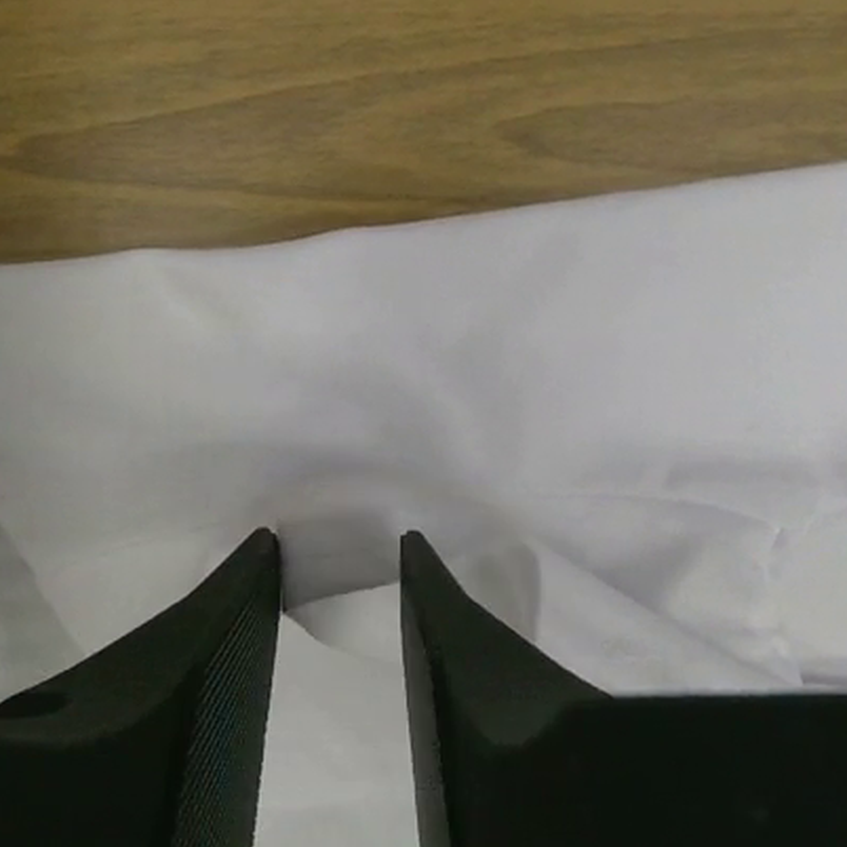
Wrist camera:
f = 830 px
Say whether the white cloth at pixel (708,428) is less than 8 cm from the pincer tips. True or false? false
